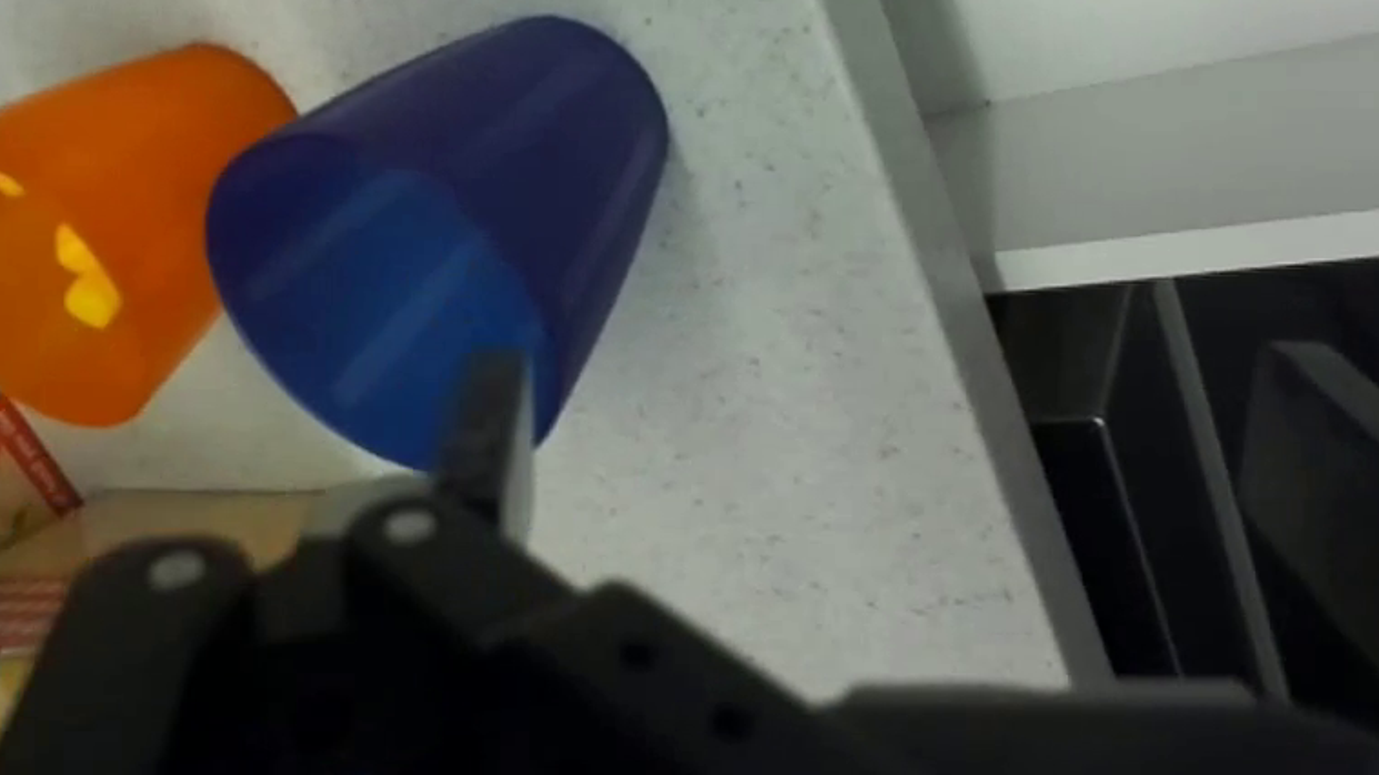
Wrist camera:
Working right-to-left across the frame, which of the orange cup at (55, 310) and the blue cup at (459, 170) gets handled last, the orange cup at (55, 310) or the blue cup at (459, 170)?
the orange cup

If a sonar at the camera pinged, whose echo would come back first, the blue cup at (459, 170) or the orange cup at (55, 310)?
the blue cup

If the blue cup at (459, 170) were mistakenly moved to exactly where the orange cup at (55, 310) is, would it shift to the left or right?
left

